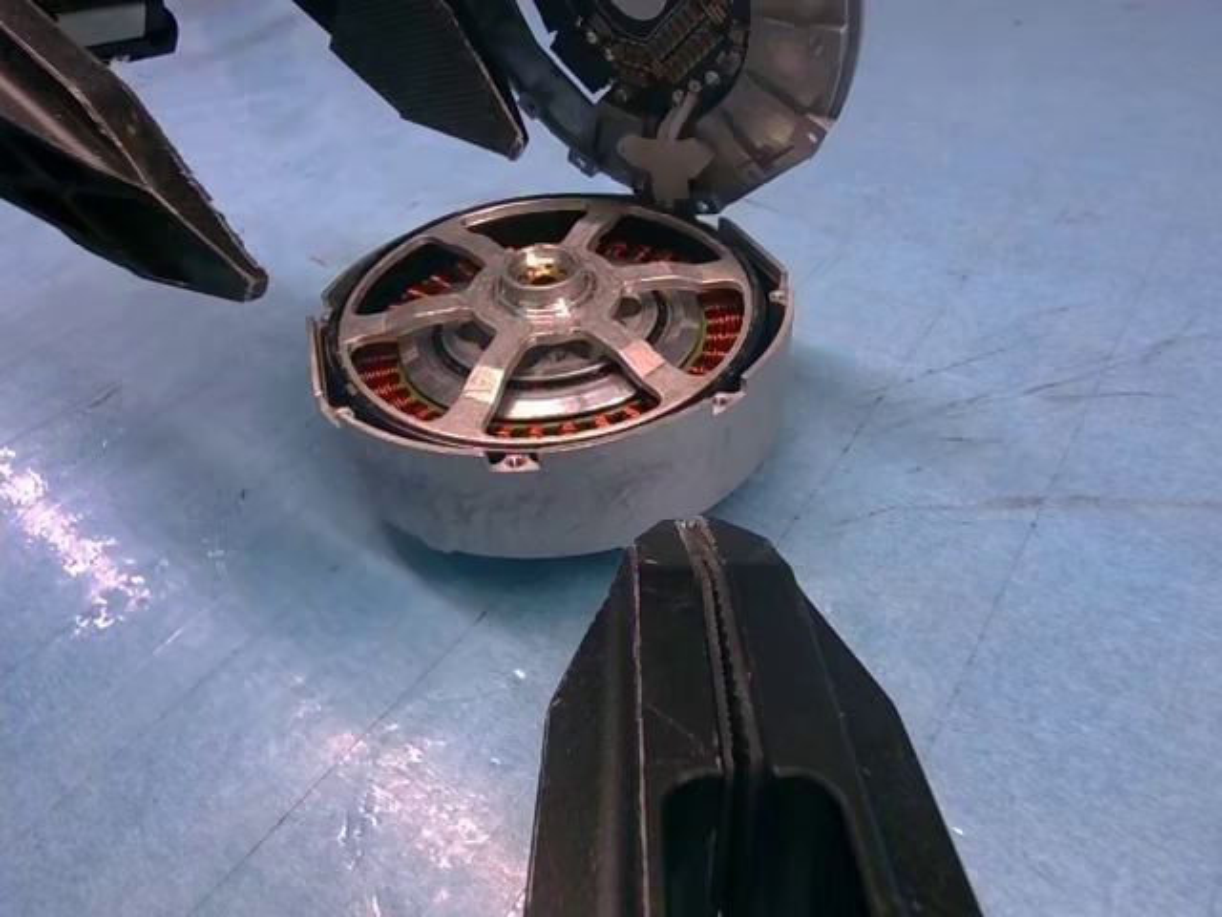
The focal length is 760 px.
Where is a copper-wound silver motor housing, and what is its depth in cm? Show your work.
Position in the image: (548, 373)
Endpoints: (316, 386), (787, 367)
Apparent span = √((787 − 316)² + (386 − 367)²) = 471 px
Real span ≈ 8.5 cm
Distance = focal length × real span / apparent span = 760 × 8.5 / 471 = 13.7 cm
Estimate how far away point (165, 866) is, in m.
0.111
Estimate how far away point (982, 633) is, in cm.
12.5
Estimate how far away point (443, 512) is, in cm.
12.7
